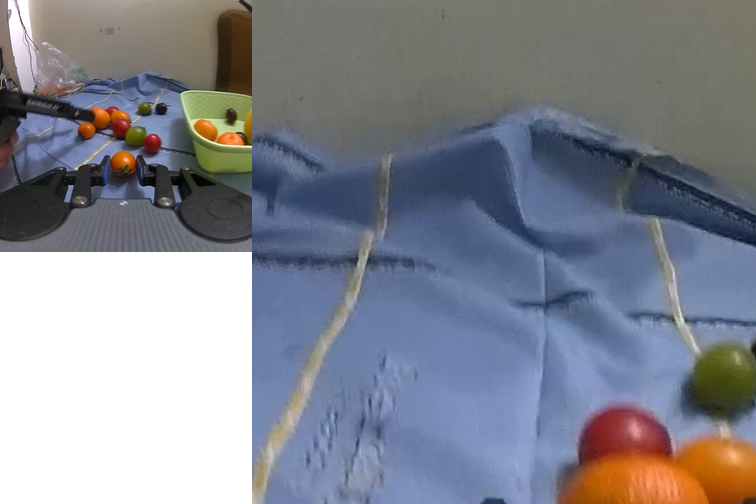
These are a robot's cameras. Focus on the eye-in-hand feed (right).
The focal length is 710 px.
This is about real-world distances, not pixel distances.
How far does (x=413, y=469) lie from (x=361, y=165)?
0.639 ft

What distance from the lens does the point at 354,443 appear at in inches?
8.54

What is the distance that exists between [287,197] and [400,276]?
0.314 feet

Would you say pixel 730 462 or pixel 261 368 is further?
pixel 261 368

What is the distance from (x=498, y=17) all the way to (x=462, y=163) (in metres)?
0.082

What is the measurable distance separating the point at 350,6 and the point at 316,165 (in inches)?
3.44

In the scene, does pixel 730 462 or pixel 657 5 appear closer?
pixel 730 462

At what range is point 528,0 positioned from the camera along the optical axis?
1.189 ft

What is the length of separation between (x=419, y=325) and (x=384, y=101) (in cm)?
15.8

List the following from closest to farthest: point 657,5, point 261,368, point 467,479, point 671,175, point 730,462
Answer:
1. point 730,462
2. point 467,479
3. point 261,368
4. point 657,5
5. point 671,175

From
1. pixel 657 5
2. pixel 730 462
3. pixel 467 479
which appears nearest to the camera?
pixel 730 462

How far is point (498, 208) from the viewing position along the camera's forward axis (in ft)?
1.177

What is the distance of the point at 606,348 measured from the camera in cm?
27.9

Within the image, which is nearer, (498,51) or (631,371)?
(631,371)

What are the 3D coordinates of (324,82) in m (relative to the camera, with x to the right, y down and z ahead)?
(-0.102, -0.095, 0.378)

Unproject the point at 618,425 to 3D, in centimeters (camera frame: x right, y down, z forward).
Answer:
(3.3, 5.1, 20.1)

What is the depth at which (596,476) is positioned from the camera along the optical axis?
0.168 m

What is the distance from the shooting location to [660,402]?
0.249m

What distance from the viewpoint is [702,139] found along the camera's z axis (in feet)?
1.323

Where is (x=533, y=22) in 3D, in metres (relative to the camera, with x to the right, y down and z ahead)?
(0.012, -0.124, 0.368)

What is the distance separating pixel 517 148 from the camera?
14.40 inches

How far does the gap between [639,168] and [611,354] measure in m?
0.157

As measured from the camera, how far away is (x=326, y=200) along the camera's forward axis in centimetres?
36.1
